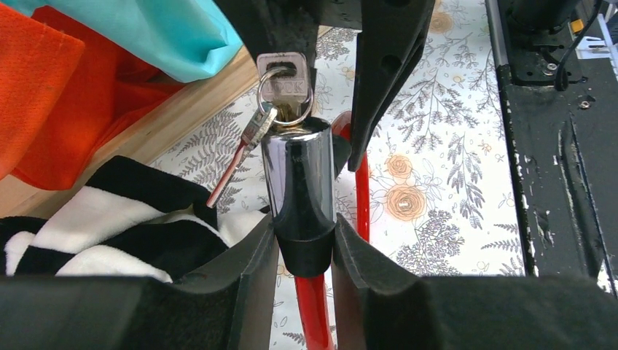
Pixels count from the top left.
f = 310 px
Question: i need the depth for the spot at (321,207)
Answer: Approximately 11 cm.

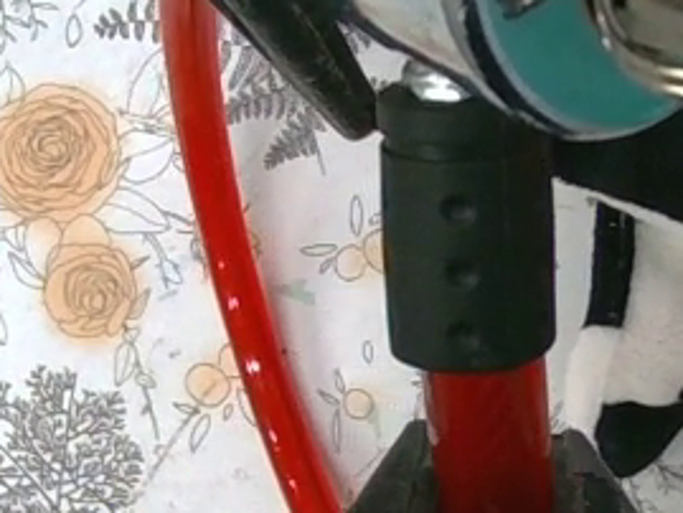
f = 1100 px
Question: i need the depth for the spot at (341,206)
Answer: Approximately 31 cm.

